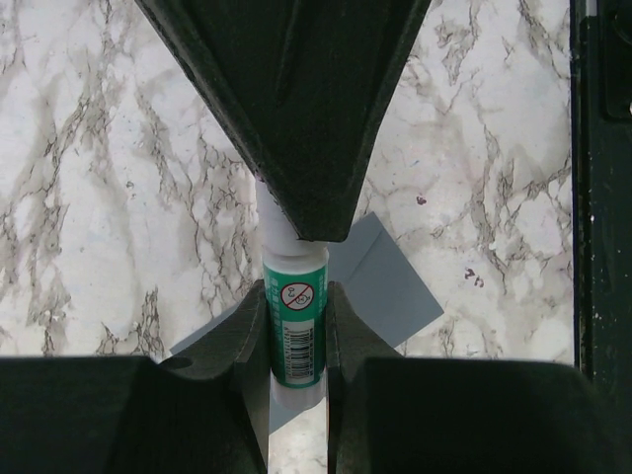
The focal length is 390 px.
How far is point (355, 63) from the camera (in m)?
0.082
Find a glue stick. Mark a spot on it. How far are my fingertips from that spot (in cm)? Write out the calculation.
Where the fingertips would meet: pixel (301, 290), depth ~ 14.9 cm
Glue stick: pixel (294, 262), depth ~ 10.6 cm
Ahead = object depth - fingertip depth = 10.6 - 14.9 = -4.3 cm
Right of the fingertips ~ 0.0 cm
Down from the fingertips ~ -1.3 cm
Straight-line distance = sqrt(ahead**2 + right**2 + down**2) = sqrt((-4.3)**2 + 0.0**2 + (-1.3)**2) = 4.5 cm
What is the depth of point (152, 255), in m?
0.360
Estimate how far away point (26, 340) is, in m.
0.351
